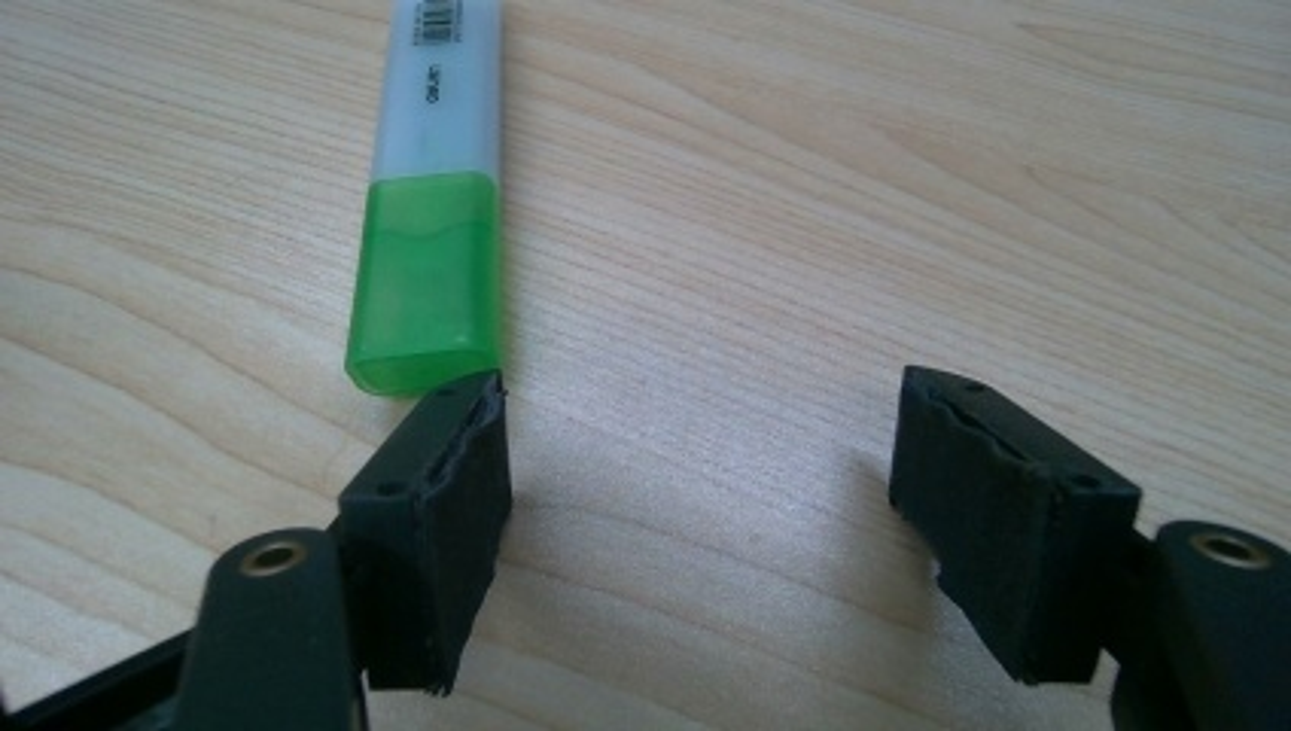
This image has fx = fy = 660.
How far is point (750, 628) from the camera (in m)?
0.098
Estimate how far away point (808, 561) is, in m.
0.103
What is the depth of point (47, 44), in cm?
17.0
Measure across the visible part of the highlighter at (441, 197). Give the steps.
Actual span ≈ 2.4 cm
Edge pixels: (366, 197), (497, 197)
Span in the image = 497 - 366 = 131 px
